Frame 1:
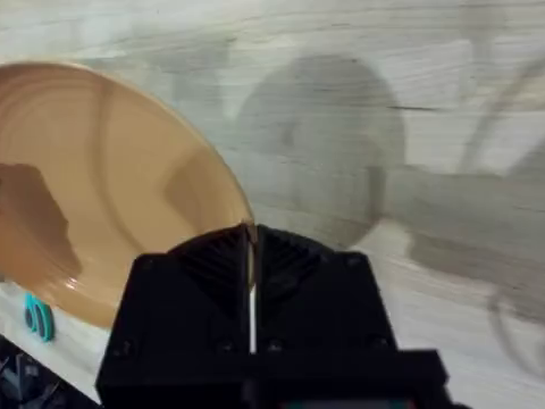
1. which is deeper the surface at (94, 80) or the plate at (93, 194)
The plate at (93, 194).
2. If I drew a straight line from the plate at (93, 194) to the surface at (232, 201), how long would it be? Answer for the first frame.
3.3 inches.
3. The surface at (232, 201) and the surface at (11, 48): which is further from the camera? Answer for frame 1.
The surface at (11, 48).
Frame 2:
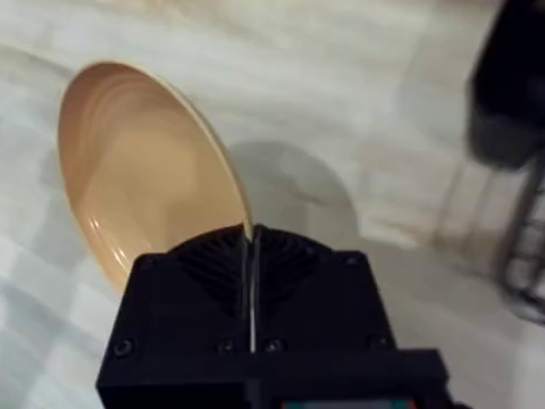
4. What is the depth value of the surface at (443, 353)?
14.2 inches.
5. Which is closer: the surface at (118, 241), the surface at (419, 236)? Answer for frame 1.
The surface at (118, 241).
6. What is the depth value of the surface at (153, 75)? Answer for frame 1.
17.2 inches.
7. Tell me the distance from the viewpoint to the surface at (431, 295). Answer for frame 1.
12.7 inches.
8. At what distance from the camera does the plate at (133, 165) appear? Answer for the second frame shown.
9.1 inches.
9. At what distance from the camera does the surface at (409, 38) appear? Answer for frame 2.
15.6 inches.
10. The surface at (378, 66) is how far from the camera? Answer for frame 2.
15.8 inches.
